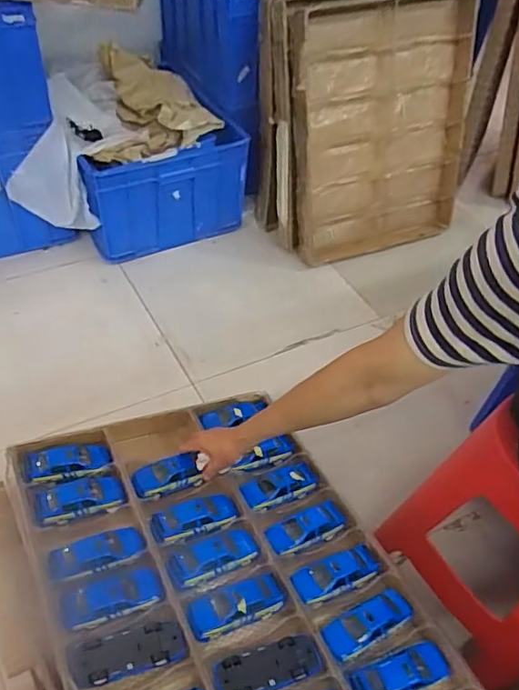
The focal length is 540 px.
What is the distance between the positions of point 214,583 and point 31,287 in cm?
122.2

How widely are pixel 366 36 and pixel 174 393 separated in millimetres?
1053

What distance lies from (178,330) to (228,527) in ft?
2.852

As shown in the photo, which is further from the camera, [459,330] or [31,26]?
[31,26]

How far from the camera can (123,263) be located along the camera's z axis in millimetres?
1712

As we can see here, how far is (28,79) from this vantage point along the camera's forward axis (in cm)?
142.4

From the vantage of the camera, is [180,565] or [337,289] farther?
[337,289]

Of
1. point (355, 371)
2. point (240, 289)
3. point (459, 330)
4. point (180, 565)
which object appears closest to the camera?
point (459, 330)

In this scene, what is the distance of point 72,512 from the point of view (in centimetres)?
75.1

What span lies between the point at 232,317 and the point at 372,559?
93.5 cm

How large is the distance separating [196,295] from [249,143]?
1.537 ft

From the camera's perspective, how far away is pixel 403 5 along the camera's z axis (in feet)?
5.180

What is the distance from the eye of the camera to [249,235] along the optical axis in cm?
186.5

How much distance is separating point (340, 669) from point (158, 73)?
5.930 feet

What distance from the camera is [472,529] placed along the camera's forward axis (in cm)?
117.6

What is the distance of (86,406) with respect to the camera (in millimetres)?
1387

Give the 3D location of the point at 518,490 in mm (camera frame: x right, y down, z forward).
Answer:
(333, 192, 706)

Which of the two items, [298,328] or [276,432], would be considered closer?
[276,432]

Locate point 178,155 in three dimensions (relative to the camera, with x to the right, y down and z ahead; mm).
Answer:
(-232, -509, 1584)

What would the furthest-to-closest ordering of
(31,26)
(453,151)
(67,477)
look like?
(453,151) > (31,26) > (67,477)

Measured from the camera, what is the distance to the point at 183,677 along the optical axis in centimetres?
60.5

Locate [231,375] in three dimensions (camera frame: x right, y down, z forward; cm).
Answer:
(-7.7, 8.8, 144.1)

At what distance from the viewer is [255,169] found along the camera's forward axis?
180.2cm
